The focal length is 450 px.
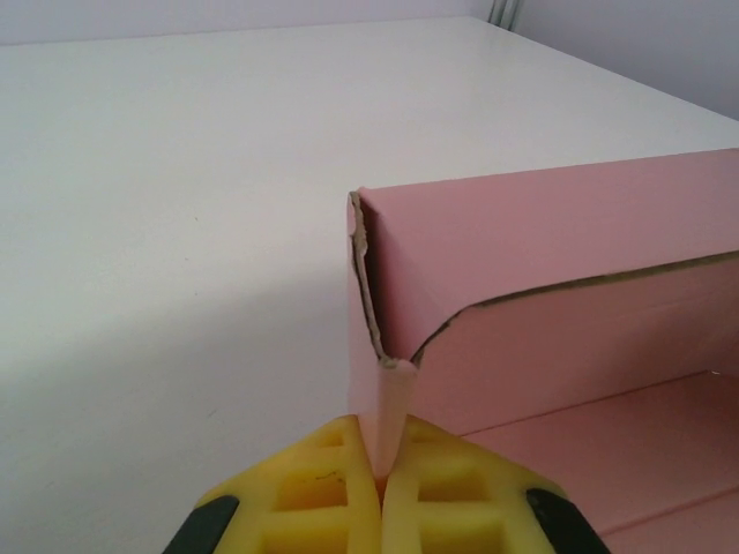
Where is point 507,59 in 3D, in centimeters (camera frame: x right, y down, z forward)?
(16.9, -26.1, 54.0)

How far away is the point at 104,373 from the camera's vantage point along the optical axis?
0.160m

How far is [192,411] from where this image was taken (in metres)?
0.154

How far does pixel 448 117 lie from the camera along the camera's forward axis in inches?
15.01

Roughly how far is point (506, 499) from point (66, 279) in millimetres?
195

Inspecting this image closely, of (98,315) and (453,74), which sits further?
(453,74)

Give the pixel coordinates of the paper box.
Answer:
(554,254)

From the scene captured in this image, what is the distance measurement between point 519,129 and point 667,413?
0.276 meters

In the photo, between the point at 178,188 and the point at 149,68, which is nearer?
the point at 178,188

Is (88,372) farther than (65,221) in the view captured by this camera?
No

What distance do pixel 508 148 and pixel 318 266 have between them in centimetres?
21.1

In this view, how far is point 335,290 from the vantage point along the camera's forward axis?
208mm

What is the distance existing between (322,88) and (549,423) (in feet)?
1.074

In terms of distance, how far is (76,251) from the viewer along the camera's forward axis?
20.2 centimetres

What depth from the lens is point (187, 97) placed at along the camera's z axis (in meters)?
0.337

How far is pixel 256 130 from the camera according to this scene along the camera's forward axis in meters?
0.312

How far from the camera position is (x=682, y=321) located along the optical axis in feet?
0.486

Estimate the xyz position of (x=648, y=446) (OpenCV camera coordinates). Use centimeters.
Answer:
(10.0, 6.0, 15.8)
